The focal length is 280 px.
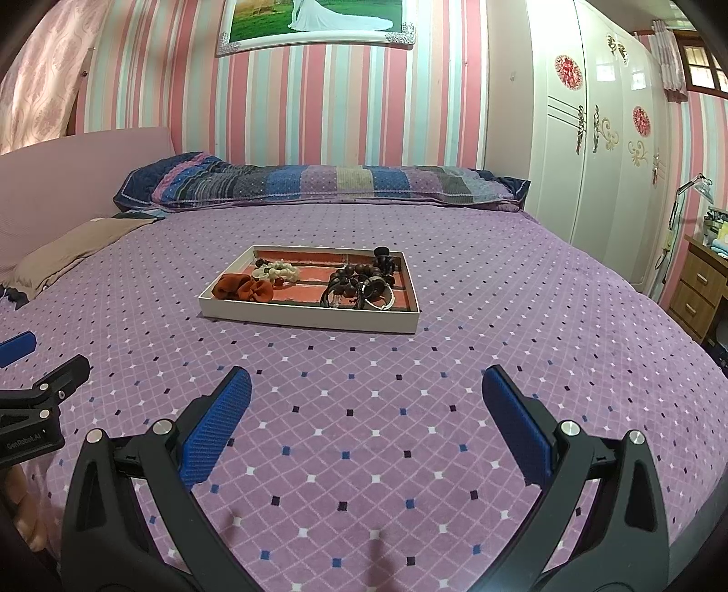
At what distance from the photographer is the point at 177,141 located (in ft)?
5.071

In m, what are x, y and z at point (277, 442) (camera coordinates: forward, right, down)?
(0.220, -0.078, 0.138)

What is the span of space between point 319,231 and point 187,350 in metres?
0.553

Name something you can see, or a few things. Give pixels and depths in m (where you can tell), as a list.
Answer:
- bedspread (455, 357): 0.341 m
- pale bangle (380, 298)

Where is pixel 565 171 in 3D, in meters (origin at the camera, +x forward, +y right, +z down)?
(1.155, 1.118, -0.653)

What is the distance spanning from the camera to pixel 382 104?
60.81 inches

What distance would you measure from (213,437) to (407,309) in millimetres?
391

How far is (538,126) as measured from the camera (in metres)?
1.058

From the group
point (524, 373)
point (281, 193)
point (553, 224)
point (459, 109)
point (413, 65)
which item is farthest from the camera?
point (459, 109)

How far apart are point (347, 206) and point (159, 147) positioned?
59.61 inches

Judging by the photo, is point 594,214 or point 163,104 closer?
point 594,214

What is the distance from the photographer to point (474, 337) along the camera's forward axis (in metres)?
0.378

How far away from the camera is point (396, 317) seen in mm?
379

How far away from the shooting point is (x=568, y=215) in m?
1.268

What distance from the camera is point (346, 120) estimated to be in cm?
159.3

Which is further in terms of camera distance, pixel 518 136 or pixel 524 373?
pixel 518 136

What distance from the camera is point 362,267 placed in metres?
0.532

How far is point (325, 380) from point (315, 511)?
0.152 meters
